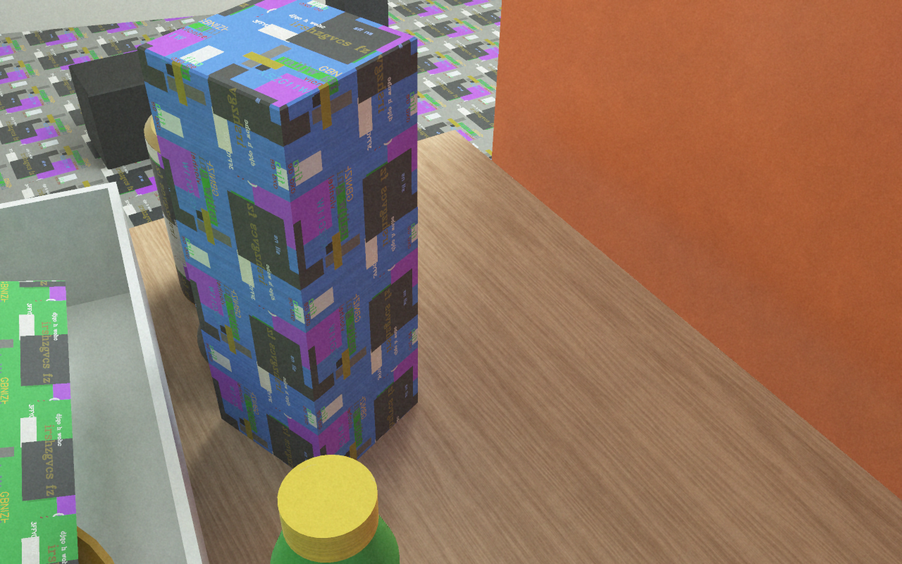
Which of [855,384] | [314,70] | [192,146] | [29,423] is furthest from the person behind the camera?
[855,384]

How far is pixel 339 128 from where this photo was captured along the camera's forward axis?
29.6cm

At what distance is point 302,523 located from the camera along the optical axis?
25.0cm

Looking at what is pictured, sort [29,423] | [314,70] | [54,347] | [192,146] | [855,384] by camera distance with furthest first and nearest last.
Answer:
[855,384] → [54,347] → [29,423] → [192,146] → [314,70]

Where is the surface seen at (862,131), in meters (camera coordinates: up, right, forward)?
(0.072, 0.196, 0.406)

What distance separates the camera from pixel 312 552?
0.826 feet

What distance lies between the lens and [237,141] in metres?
0.291

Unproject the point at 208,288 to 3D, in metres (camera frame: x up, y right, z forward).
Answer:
(-0.003, -0.103, 0.362)

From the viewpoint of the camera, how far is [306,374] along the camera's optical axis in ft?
1.142

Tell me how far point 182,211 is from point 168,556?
0.149 m

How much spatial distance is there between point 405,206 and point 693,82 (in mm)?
224

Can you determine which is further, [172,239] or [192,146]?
[172,239]

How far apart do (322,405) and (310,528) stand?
0.117m

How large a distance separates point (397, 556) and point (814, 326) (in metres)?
0.297

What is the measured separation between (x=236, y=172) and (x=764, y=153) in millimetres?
294

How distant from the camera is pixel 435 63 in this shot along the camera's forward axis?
2723mm

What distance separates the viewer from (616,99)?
1.802 ft

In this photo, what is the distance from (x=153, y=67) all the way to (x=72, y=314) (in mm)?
231

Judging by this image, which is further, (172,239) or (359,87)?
(172,239)

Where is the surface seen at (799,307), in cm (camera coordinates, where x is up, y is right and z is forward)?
(-1.4, 19.5, 47.6)

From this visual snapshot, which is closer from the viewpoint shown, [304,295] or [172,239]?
[304,295]

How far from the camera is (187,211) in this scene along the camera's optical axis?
33.8 centimetres

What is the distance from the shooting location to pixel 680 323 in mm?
491
